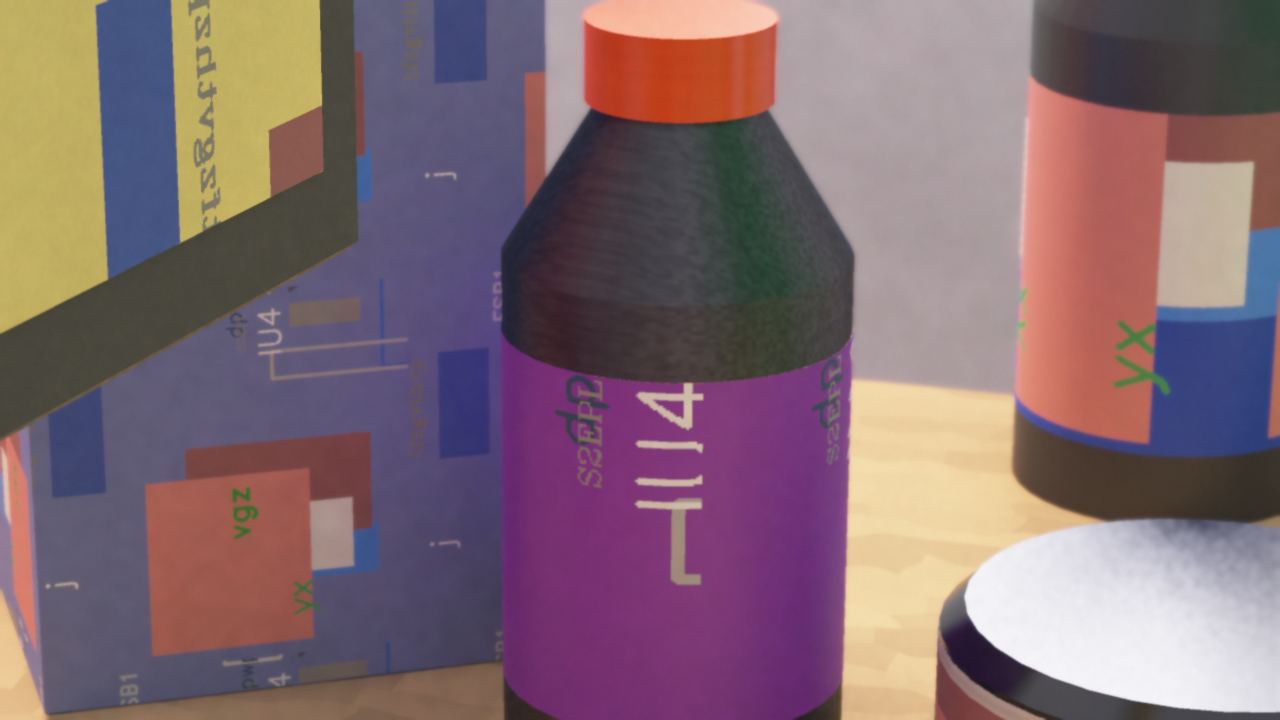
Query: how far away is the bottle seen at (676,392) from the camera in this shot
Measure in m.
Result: Around 0.51 m.
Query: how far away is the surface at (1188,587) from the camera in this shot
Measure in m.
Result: Around 0.54 m.
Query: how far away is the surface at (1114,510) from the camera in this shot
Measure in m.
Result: Around 0.66 m.
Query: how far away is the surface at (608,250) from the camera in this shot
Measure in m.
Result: Around 0.51 m.
